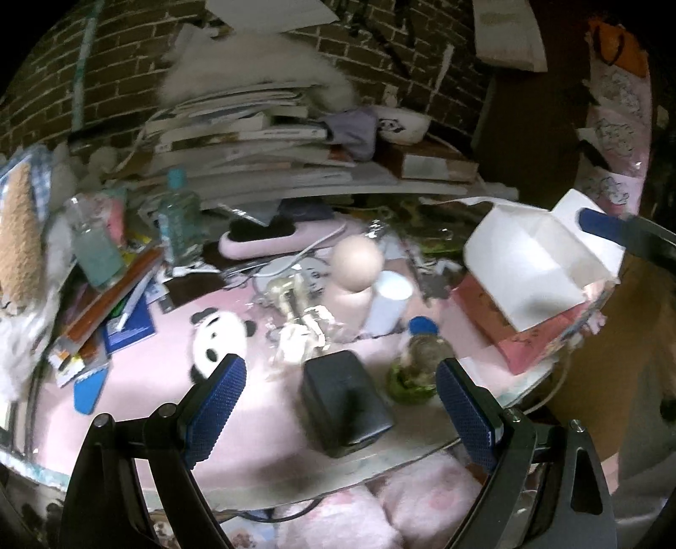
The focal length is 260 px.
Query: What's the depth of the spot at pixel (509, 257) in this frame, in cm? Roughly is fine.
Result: It's about 21cm away.
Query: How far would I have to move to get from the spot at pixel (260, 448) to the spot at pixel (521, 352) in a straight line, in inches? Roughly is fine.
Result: Estimated: 11in.
